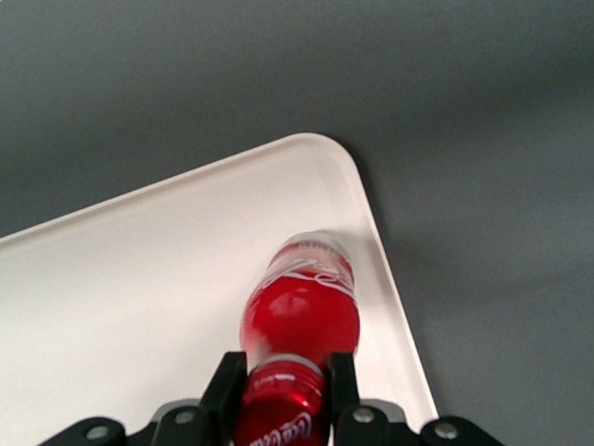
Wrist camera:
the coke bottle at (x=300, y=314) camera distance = 0.176 m
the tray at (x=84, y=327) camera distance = 0.325 m
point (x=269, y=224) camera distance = 0.308 m
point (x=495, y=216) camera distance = 0.294 m
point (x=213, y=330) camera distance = 0.315 m
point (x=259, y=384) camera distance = 0.130 m
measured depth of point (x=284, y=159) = 0.305 m
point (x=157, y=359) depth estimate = 0.320 m
